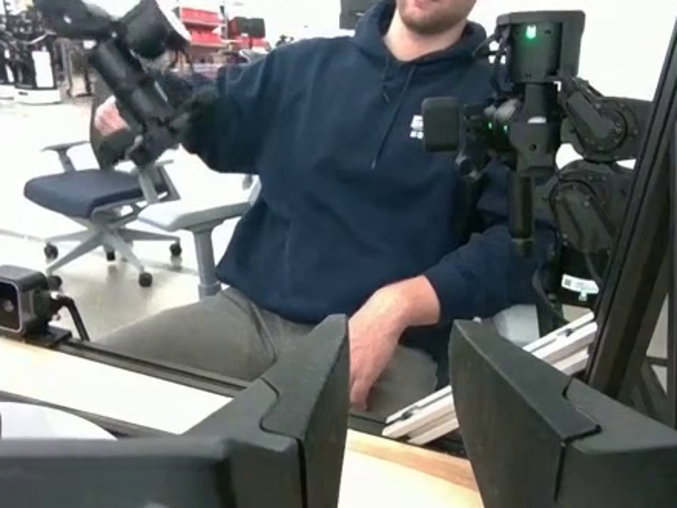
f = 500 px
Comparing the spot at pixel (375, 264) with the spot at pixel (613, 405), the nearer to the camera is the spot at pixel (613, 405).
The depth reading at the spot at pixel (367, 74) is 62cm.
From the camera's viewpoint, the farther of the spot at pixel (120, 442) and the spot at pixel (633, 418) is the spot at pixel (633, 418).
